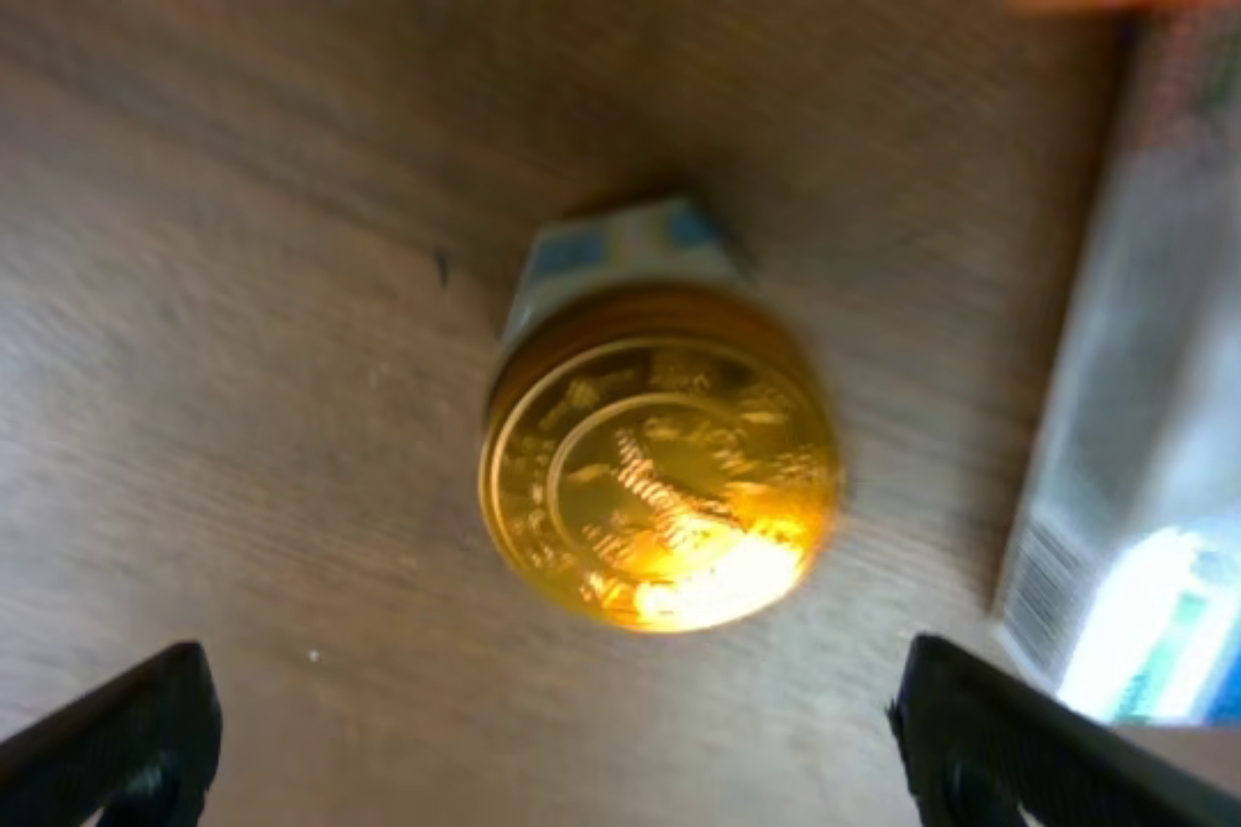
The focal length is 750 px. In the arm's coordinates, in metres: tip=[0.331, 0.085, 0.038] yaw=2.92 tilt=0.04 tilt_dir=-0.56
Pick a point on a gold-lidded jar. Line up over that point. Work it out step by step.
Gold-lidded jar: pixel (660, 481)
Where the gripper would land: (569, 487)
Offset right in the image ~ 0.011 m
Offset up in the image ~ 0.032 m
Image right, in the arm's axes = (cos(yaw), sin(yaw)) = (cos(2.92), sin(2.92)) = (-0.976, 0.220)
Image up, in the arm's axes = (-sin(yaw), cos(yaw)) = (-0.220, -0.976)
Move = offset right * image right + offset up * image up = 0.011 * (-0.976, 0.220) + 0.032 * (-0.220, -0.976) = (-0.018, -0.029) m
Target = tip + move = (0.331, 0.085) + (-0.018, -0.029) = (0.313, 0.056) m
Length of the move = sqrt((-0.018)**2 + (-0.029)**2) = 0.034 m
Lined up already (within 0.02 m)? 0.034 >= 0.02, so no
